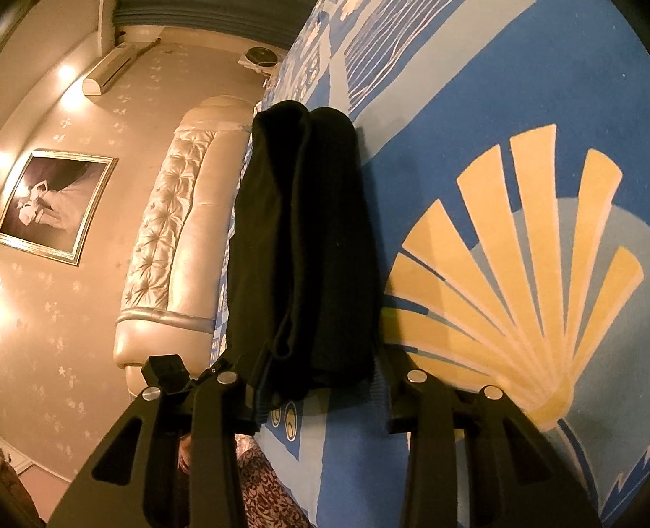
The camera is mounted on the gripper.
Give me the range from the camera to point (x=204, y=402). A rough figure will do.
From where the picture was taken, point (x=204, y=402) is about 0.06 meters away.

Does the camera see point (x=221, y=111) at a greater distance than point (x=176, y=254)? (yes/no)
Yes.

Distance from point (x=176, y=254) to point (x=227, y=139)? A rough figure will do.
A straight line from point (x=227, y=139) to point (x=176, y=254) would be 0.81 meters long.

